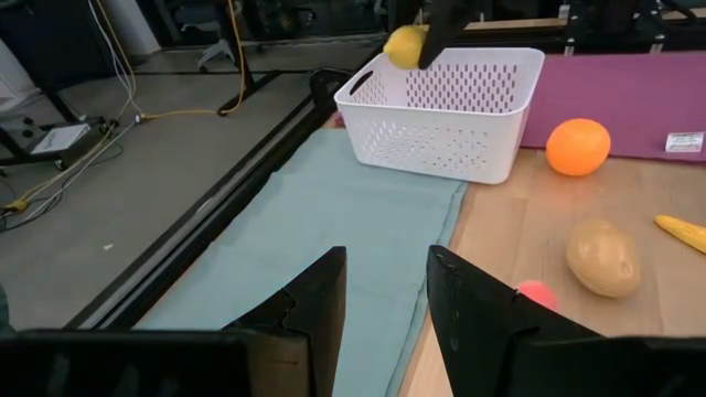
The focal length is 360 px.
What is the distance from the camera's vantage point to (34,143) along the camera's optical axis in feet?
8.911

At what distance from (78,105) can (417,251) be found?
4225 mm

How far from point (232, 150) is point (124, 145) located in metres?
1.025

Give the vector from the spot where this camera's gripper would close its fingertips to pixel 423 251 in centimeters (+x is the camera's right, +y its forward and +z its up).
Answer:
(4.7, 19.7, -2.4)

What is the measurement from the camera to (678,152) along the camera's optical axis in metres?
0.336

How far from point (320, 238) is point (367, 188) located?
8.2 centimetres

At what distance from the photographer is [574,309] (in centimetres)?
24.7

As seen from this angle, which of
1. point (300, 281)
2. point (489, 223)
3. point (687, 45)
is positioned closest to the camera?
point (300, 281)

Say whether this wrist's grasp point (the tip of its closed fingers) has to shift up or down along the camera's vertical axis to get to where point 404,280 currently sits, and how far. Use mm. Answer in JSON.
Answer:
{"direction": "down", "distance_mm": 44}

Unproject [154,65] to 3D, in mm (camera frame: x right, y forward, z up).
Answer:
(-2229, 3923, 1513)

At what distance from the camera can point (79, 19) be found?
3.339 metres

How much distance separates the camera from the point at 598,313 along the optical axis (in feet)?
0.794

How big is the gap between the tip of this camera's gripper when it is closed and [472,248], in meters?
0.213

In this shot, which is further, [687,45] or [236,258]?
[687,45]

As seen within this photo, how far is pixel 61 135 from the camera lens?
8.992 feet

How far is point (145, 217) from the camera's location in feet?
6.110

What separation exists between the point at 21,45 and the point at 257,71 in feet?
6.712

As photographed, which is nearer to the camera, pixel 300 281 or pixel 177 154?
pixel 300 281

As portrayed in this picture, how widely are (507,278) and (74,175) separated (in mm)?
2944

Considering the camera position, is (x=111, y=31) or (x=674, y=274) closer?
(x=674, y=274)

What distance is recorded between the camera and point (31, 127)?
2835 millimetres

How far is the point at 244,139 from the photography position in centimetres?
226.0

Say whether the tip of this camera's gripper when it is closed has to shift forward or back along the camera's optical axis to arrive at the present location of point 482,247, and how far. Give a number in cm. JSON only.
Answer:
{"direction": "forward", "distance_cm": 19.2}

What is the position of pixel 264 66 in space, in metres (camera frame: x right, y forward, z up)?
(-0.842, 3.258, 1.240)

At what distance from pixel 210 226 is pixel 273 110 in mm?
2270

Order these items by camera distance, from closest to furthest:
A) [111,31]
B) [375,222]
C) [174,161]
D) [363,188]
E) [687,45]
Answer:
[375,222] → [363,188] → [687,45] → [174,161] → [111,31]

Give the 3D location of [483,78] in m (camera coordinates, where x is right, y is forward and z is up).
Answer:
(0.152, 0.424, 0.147)
